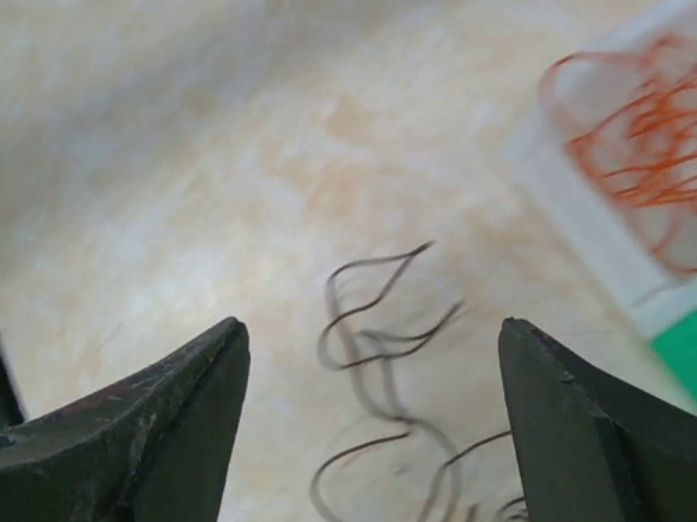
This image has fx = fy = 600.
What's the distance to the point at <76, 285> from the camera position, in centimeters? about 36.5 cm
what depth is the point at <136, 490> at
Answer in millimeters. about 84 mm
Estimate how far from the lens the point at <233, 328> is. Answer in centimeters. about 14.0 cm
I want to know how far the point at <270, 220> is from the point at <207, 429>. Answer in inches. about 9.6 in
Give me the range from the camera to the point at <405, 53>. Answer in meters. about 0.372 m
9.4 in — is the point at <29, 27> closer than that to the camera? no
